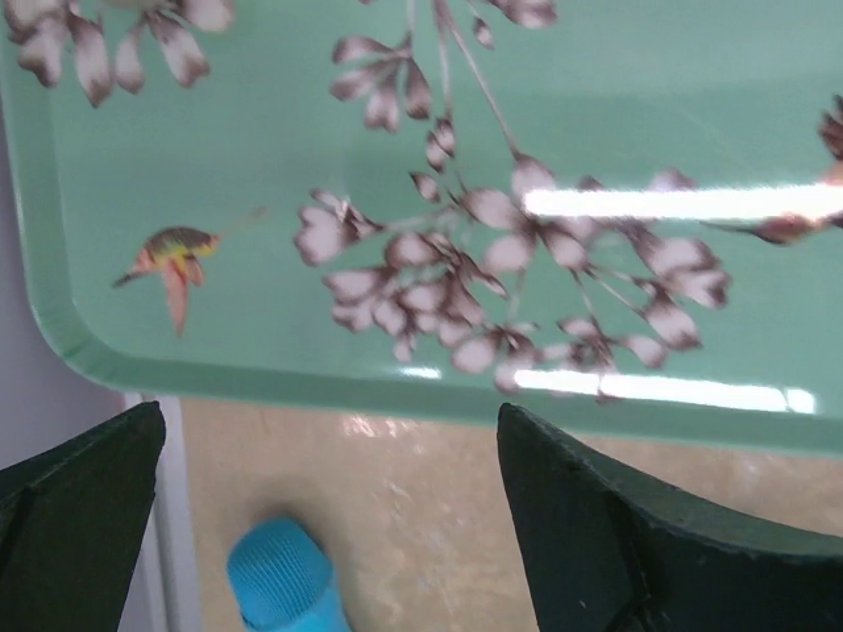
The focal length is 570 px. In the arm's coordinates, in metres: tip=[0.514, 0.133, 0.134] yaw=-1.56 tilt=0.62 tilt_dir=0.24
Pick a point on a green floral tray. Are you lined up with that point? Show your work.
Green floral tray: at (315, 240)
Where the gripper would land if lowered straight down: (379, 318)
Error right in the picture ≈ -0.029 m
Error up in the picture ≈ 0.034 m
Picture right, in the arm's axes = (cos(yaw), sin(yaw)) = (cos(-1.56), sin(-1.56)) = (0.011, -1.000)
Picture up, in the arm's axes = (-sin(yaw), cos(yaw)) = (1.000, 0.011)
Move = error right × picture right + error up × picture up = -0.029 × (0.011, -1.000) + 0.034 × (1.000, 0.011) = (0.034, 0.029) m
New position = tip + move = (0.514, 0.133) + (0.034, 0.029) = (0.548, 0.162) m
Length of the move = √(0.034² + 0.029²) = 0.045 m
Lined up (within 0.02 m)? 0.045 ≥ 0.02, so no
